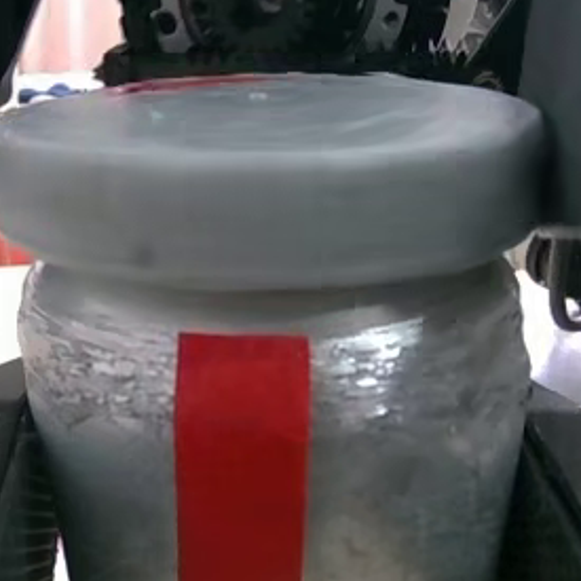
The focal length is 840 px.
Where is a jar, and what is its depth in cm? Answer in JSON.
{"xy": [271, 577], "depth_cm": 6.5}
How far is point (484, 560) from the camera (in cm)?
7.2
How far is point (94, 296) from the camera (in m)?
0.066
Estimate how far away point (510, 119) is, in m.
0.064
